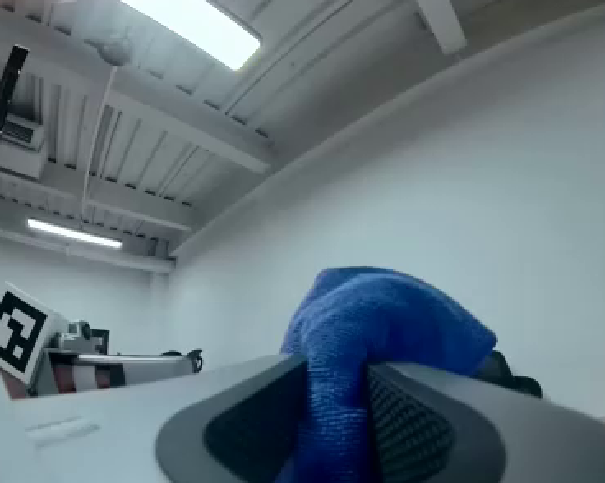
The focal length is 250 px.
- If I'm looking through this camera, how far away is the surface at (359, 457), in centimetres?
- It's 8.4 cm away.
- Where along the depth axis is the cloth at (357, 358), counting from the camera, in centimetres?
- 9.8 cm, roughly.
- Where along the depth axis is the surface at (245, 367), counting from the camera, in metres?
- Somewhere near 0.090 m.
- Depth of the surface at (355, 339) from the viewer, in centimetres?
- I'd say 10.0 cm.
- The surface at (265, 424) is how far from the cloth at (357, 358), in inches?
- My estimate is 1.8 in.
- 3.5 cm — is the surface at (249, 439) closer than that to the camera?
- no
